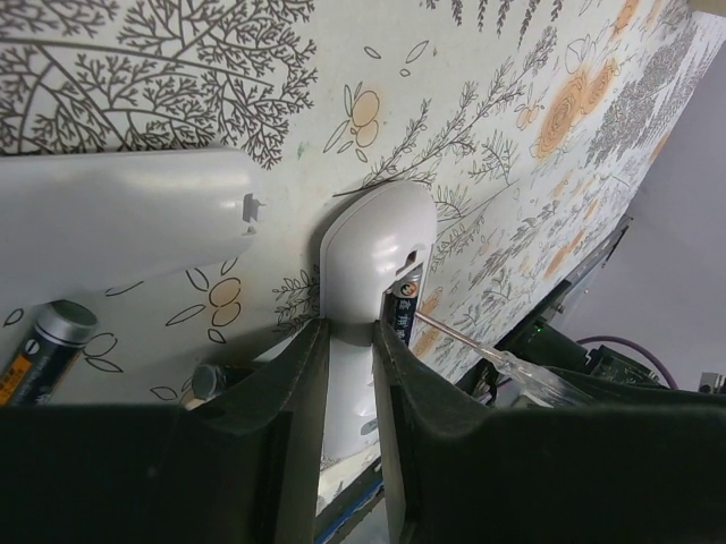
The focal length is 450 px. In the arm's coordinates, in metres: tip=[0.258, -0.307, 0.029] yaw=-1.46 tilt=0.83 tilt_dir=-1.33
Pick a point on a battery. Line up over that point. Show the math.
Battery: pixel (64, 328)
Going straight down, the gripper lands at: (350, 329)
Error right in the image ≈ -0.067 m
Error up in the image ≈ 0.057 m
Image right, in the arm's axes = (cos(yaw), sin(yaw)) = (cos(-1.46), sin(-1.46)) = (0.111, -0.994)
Image up, in the arm's axes = (-sin(yaw), cos(yaw)) = (0.994, 0.111)
Move = error right × image right + error up × image up = -0.067 × (0.111, -0.994) + 0.057 × (0.994, 0.111) = (0.049, 0.073) m
Target = tip + move = (0.258, -0.307) + (0.049, 0.073) = (0.307, -0.234) m
Distance to move = √(0.049² + 0.073²) = 0.088 m
Lined up to begin with (within 0.02 m)? 0.088 ≥ 0.02, so no
